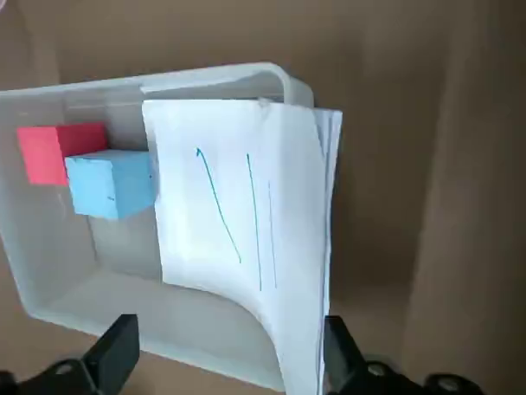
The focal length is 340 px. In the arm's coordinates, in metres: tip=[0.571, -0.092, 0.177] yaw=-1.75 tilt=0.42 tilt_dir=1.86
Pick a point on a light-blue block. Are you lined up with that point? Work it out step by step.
Light-blue block: pixel (112, 186)
Spot straight below the gripper: (277, 262)
Offset right in the picture ≈ -0.187 m
Offset up in the picture ≈ 0.021 m
Picture right, in the arm's axes = (cos(yaw), sin(yaw)) = (cos(-1.75), sin(-1.75)) = (-0.178, -0.984)
Picture up, in the arm's axes = (-sin(yaw), cos(yaw)) = (0.984, -0.178)
Move = offset right × picture right + offset up × picture up = -0.187 × (-0.178, -0.984) + 0.021 × (0.984, -0.178) = (0.054, 0.180) m
Goal = tip + move = (0.571, -0.092) + (0.054, 0.180) = (0.625, 0.088) m
Length of the move = √(0.054² + 0.180²) = 0.188 m
Lined up (within 0.02 m)? 0.188 ≥ 0.02, so no
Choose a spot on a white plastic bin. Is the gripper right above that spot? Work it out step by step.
White plastic bin: pixel (85, 270)
Spot straight below the gripper: (277, 262)
Offset right in the picture ≈ -0.300 m
Offset up in the picture ≈ -0.112 m
Picture right, in the arm's axes = (cos(yaw), sin(yaw)) = (cos(-1.75), sin(-1.75)) = (-0.178, -0.984)
Picture up, in the arm's axes = (-sin(yaw), cos(yaw)) = (0.984, -0.178)
Move = offset right × picture right + offset up × picture up = -0.300 × (-0.178, -0.984) + (-0.112) × (0.984, -0.178) = (-0.057, 0.315) m
Goal = tip + move = (0.571, -0.092) + (-0.057, 0.315) = (0.514, 0.223) m
Length of the move = √((-0.057)² + 0.315²) = 0.320 m
Lined up (within 0.02 m)? 0.320 ≥ 0.02, so no
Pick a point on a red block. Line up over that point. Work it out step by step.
Red block: pixel (46, 145)
Spot straight below the gripper: (277, 262)
Offset right in the picture ≈ -0.264 m
Offset up in the picture ≈ 0.059 m
Picture right, in the arm's axes = (cos(yaw), sin(yaw)) = (cos(-1.75), sin(-1.75)) = (-0.178, -0.984)
Picture up, in the arm's axes = (-sin(yaw), cos(yaw)) = (0.984, -0.178)
Move = offset right × picture right + offset up × picture up = -0.264 × (-0.178, -0.984) + 0.059 × (0.984, -0.178) = (0.105, 0.249) m
Goal = tip + move = (0.571, -0.092) + (0.105, 0.249) = (0.676, 0.157) m
Length of the move = √(0.105² + 0.249²) = 0.270 m
Lined up to begin with (within 0.02 m)? 0.270 ≥ 0.02, so no
